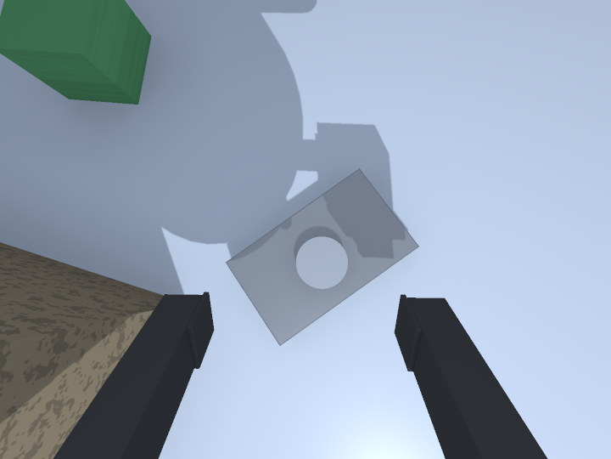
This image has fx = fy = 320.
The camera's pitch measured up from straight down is 8°.
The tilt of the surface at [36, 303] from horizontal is 90°.
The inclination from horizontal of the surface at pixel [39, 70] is 90°.
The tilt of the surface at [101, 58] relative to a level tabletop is 90°.
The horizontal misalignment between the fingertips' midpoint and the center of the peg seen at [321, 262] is 17 mm.
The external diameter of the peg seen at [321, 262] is 21 mm.
